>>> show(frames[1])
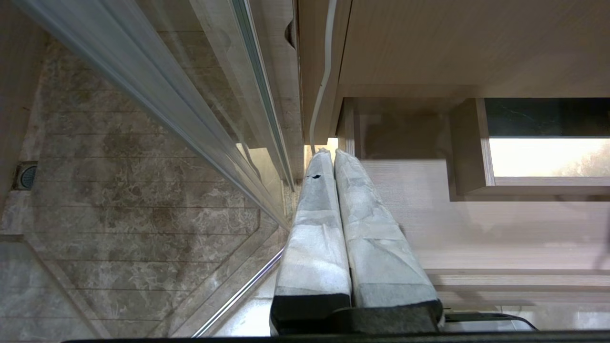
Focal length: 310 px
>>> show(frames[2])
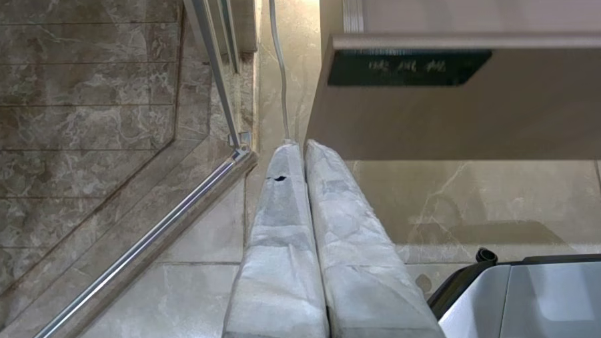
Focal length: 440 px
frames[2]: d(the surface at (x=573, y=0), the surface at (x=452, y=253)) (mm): 334
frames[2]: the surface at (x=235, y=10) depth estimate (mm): 542
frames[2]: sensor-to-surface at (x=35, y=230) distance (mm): 561
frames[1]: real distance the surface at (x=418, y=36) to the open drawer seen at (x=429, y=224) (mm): 404
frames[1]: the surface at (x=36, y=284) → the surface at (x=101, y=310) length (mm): 177
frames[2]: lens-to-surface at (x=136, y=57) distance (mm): 654
